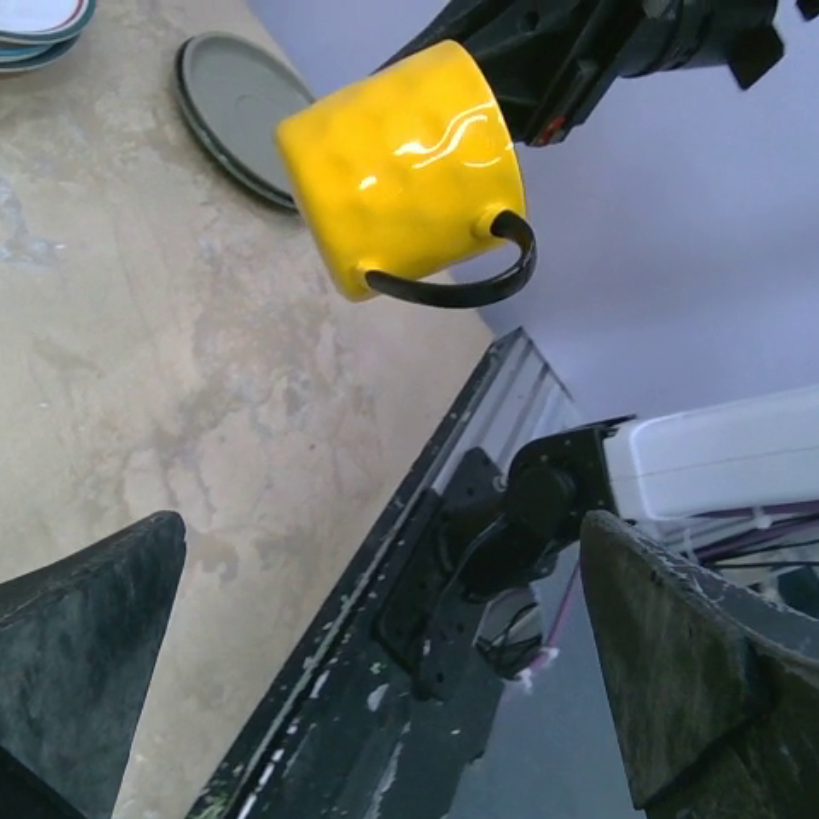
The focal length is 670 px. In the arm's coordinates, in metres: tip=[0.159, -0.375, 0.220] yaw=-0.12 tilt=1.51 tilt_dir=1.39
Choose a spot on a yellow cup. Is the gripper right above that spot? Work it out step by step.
Yellow cup: pixel (403, 166)
Spot straight below the gripper: (39, 699)
Gap right in the picture ≈ 0.009 m
Gap up in the picture ≈ 0.157 m
Picture right, in the arm's axes = (cos(yaw), sin(yaw)) = (cos(-0.12), sin(-0.12)) = (0.993, -0.120)
Picture up, in the arm's axes = (-sin(yaw), cos(yaw)) = (0.120, 0.993)
Move = gap right × picture right + gap up × picture up = 0.009 × (0.993, -0.120) + 0.157 × (0.120, 0.993) = (0.028, 0.155) m
Goal = tip + move = (0.159, -0.375) + (0.028, 0.155) = (0.187, -0.220) m
Distance to move = √(0.028² + 0.155²) = 0.158 m
Lined up (within 0.02 m)? 0.158 ≥ 0.02, so no
